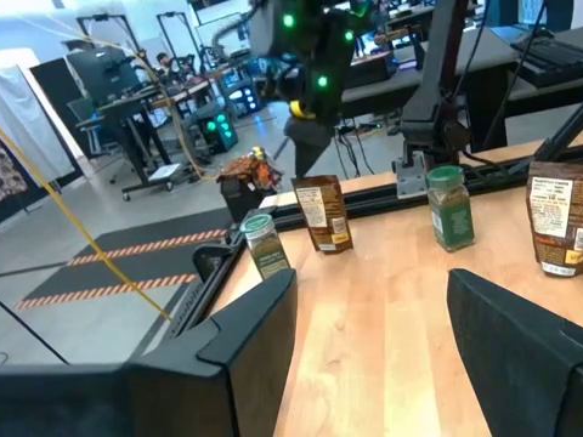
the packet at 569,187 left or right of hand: right
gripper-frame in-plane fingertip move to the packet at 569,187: right by 22.7 cm, down by 4.8 cm
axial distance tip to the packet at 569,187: 29.7 cm
